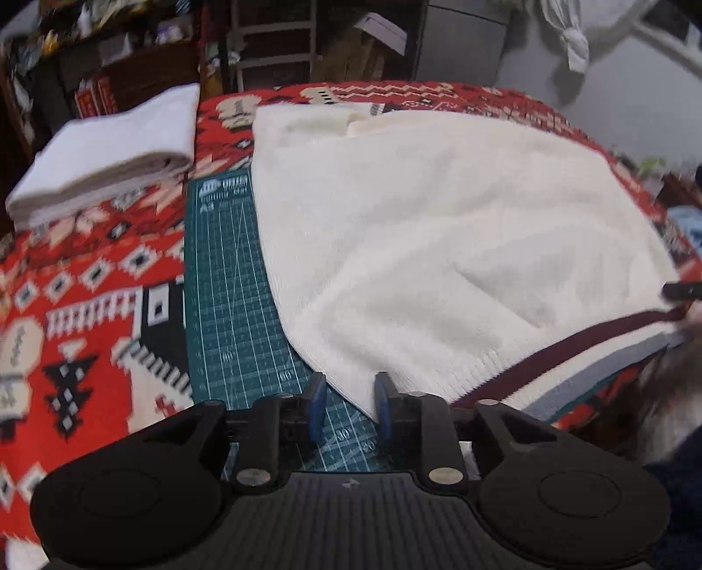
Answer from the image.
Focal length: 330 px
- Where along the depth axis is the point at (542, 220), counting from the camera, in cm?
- Depth: 25.0 cm.
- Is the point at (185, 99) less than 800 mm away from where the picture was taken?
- Yes
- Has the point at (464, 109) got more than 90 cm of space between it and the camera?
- No
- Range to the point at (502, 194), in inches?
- Roughly 10.0 in from the viewpoint.
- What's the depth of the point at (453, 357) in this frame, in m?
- The point at (453, 357) sits about 0.181 m away.
